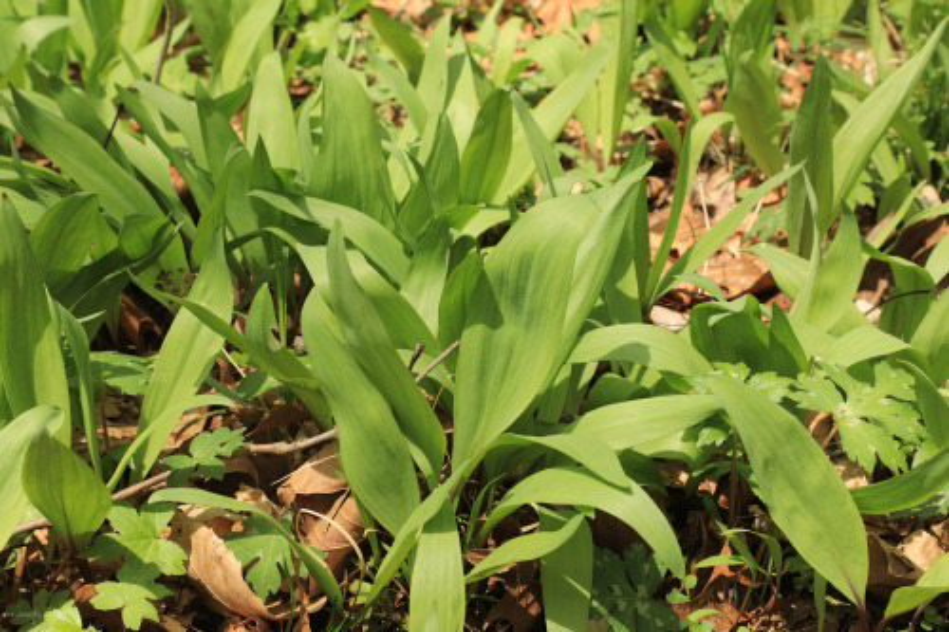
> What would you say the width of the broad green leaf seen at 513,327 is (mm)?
Approx. 52 millimeters.
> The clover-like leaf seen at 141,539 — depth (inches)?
Approx. 30.2 inches.
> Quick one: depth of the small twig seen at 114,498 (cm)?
Approx. 79.4 centimeters.
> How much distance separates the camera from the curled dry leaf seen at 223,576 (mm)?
Approx. 784 millimeters.
